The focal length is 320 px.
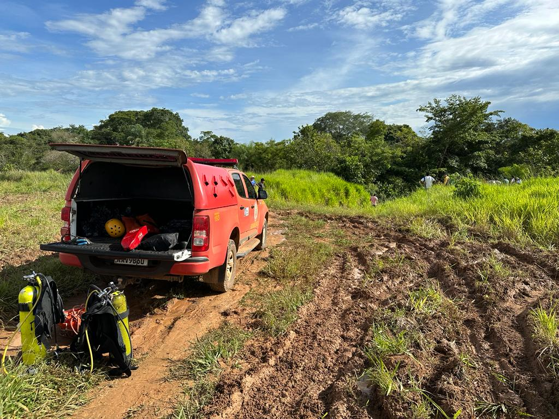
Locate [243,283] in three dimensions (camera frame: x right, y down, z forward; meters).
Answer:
(-0.58, 1.19, 5.04)

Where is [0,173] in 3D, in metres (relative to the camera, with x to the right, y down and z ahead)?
(-15.24, -1.98, 17.25)

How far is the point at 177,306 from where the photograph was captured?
4.23m

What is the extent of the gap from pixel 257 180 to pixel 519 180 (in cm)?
1190

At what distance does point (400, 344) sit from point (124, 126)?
40.7m

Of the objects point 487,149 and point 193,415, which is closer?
point 193,415

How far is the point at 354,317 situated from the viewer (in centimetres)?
380

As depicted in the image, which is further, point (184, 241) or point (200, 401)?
point (184, 241)

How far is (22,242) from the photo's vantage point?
18.7 feet

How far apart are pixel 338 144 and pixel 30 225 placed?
22.6 meters

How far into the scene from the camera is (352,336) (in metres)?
3.40

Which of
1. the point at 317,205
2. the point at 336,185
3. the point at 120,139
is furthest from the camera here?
the point at 120,139

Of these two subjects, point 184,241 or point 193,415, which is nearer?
point 193,415

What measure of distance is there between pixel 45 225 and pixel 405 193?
20.4 meters

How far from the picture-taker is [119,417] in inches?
93.0

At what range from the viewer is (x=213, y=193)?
4.06 metres

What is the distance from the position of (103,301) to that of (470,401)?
304 cm

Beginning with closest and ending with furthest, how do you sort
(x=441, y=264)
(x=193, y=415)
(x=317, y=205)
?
1. (x=193, y=415)
2. (x=441, y=264)
3. (x=317, y=205)

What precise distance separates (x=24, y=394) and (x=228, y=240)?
255 centimetres

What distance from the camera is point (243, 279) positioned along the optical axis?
17.2 ft

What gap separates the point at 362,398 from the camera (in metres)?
2.49

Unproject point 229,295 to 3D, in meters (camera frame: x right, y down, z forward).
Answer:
(-0.73, 1.25, 4.58)

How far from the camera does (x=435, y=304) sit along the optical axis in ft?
12.7
